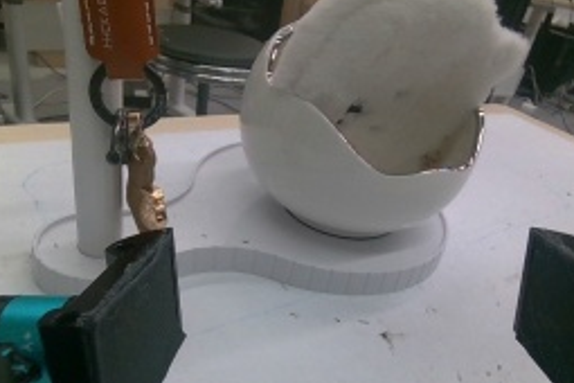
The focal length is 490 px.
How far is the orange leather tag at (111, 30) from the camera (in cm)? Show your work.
Physical span ≈ 2.5 cm
Edge pixels: (85, 34), (156, 25)
Span in pixels = √((156 - 85)² + (34 - 25)²) = 72 px
Depth = focal length · physical span / span in pixels = 490 · 2.5 / 72 = 17.0 cm
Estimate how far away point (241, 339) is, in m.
0.223
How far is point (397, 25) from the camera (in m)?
0.219
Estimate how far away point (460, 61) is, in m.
0.246
